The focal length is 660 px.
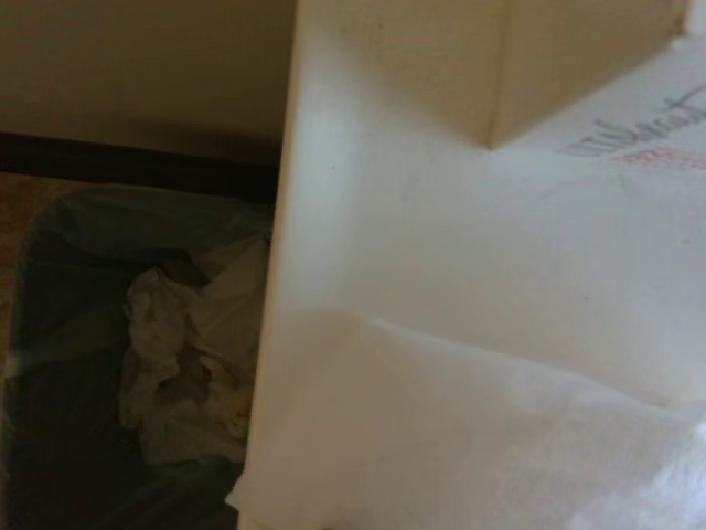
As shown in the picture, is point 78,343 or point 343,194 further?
point 78,343

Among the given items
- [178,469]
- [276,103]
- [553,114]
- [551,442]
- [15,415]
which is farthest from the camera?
[178,469]

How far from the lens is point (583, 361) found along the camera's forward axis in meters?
0.157

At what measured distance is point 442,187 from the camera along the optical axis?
0.502ft

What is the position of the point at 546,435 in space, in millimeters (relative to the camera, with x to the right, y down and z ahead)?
(40, 37, 146)

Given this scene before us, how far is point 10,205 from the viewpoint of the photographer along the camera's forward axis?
968 mm

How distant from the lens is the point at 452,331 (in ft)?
0.509

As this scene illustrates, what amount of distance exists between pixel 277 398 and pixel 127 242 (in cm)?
54.1

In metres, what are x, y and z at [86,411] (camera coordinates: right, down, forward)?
(-0.303, 0.156, 0.732)

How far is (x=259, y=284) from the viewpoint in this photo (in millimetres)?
759

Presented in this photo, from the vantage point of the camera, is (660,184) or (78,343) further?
(78,343)

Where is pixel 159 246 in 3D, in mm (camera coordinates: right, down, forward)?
(-199, -22, 649)

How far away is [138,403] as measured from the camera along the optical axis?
79.2 centimetres

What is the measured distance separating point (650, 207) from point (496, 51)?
0.051 meters

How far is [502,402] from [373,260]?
0.043m

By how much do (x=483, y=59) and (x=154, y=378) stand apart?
696mm

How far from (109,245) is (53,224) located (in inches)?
2.78

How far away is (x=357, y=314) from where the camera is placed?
0.152m

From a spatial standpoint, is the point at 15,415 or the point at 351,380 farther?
the point at 15,415

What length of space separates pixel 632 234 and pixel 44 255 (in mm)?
576

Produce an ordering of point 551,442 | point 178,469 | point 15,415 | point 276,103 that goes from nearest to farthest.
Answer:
point 551,442, point 276,103, point 15,415, point 178,469

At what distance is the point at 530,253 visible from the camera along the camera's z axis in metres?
0.155

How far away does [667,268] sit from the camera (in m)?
0.157
